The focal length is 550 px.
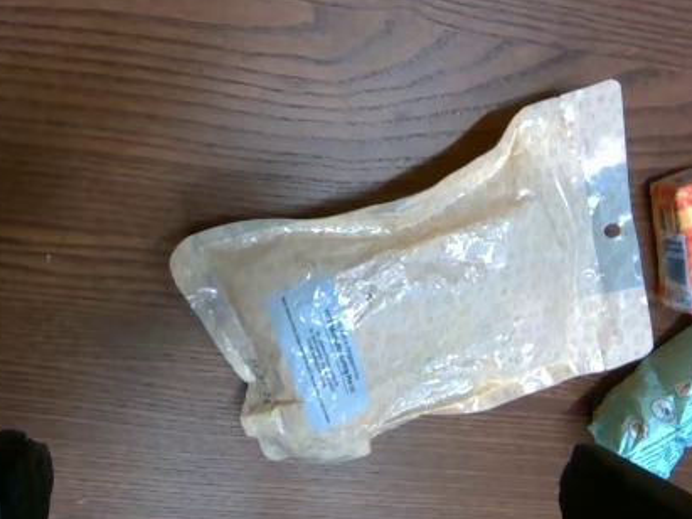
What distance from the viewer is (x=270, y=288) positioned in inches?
9.84

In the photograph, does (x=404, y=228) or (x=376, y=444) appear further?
(x=376, y=444)

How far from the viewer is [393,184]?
0.29m

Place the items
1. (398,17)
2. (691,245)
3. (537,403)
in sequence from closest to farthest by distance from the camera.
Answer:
(398,17) < (691,245) < (537,403)

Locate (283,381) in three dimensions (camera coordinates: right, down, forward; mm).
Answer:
(-30, 59, 260)

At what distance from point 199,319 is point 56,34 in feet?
0.50

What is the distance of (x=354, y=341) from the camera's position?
258 mm

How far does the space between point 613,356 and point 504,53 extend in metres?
0.17

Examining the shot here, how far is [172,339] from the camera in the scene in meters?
0.28

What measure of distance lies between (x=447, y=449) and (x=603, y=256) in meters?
0.14

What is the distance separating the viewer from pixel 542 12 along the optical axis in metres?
0.28

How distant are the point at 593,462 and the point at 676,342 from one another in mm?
281

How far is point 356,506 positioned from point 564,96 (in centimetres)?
25.2

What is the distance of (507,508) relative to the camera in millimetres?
348

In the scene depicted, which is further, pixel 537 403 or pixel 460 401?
pixel 537 403

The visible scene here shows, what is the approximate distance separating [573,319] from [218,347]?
0.622 feet

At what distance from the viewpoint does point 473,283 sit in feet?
0.89

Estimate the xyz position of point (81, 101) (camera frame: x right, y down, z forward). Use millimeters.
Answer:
(-125, -74, 249)

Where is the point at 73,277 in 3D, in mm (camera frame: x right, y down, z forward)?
(-138, 9, 265)

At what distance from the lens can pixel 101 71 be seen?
0.25m

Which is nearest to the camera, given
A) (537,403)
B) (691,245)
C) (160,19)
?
(160,19)

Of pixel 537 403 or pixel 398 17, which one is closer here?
pixel 398 17

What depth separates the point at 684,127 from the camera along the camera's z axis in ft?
1.03
